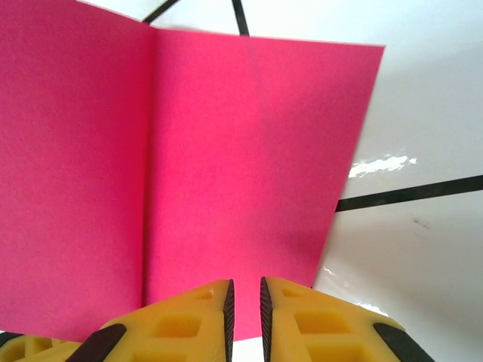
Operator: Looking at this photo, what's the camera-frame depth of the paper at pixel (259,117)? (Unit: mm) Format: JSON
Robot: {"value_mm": 112}
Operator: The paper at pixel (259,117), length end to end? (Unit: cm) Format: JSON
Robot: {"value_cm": 12.1}
